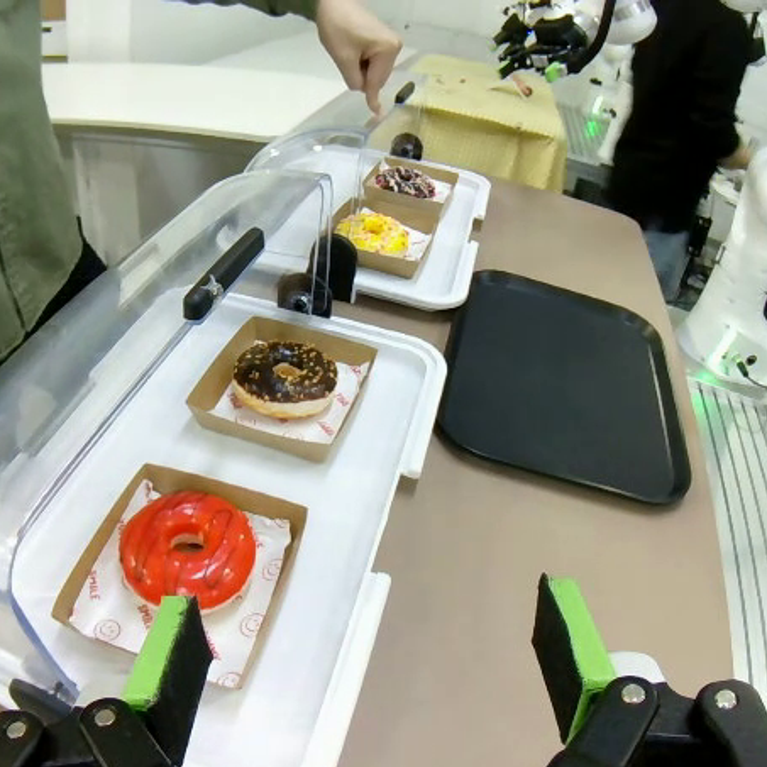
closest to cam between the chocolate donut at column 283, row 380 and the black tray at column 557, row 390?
Of the chocolate donut at column 283, row 380 and the black tray at column 557, row 390, the camera is closer to the chocolate donut.
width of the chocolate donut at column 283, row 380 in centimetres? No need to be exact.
The chocolate donut at column 283, row 380 is approximately 9 centimeters in width.
